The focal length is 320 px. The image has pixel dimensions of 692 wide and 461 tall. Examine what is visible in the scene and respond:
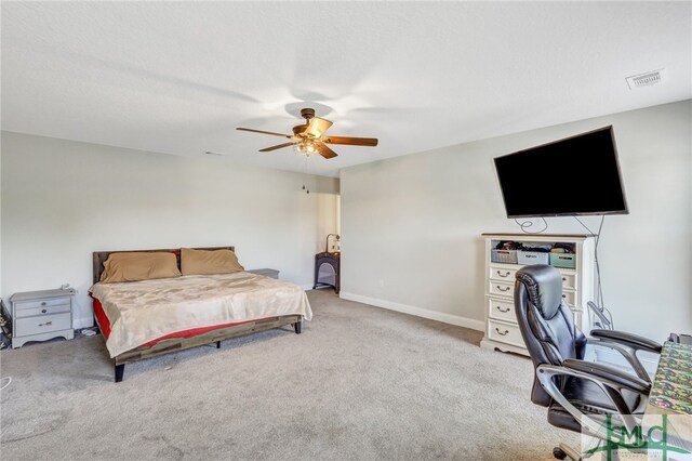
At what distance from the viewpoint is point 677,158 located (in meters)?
2.88

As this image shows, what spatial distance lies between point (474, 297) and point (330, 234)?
3.67 metres

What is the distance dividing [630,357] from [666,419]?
1.11 metres

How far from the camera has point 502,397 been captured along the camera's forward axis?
8.29ft

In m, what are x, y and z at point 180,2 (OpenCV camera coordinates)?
(-0.86, -1.17, 1.66)

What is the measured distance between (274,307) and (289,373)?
94 cm

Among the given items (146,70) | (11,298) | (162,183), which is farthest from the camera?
(162,183)

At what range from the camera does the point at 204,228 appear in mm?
5371

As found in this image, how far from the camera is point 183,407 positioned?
239 centimetres

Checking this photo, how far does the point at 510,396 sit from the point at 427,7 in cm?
276

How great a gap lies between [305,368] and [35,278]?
366 centimetres

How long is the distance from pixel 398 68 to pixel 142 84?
203 cm

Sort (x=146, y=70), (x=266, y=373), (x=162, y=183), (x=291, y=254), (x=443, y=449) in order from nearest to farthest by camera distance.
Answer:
1. (x=443, y=449)
2. (x=146, y=70)
3. (x=266, y=373)
4. (x=162, y=183)
5. (x=291, y=254)

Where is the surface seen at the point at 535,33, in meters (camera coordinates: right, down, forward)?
(1.12, -1.17, 1.90)

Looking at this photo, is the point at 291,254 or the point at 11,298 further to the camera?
the point at 291,254

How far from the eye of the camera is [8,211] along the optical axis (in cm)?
384

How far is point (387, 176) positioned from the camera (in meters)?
5.30

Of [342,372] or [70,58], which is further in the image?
[342,372]

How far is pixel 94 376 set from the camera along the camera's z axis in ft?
9.41

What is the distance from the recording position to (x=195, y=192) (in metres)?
5.26

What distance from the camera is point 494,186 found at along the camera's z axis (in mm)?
3986

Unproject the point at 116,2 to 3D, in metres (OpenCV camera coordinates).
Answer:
(-1.18, -1.17, 1.65)

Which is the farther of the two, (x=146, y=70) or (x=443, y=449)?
(x=146, y=70)
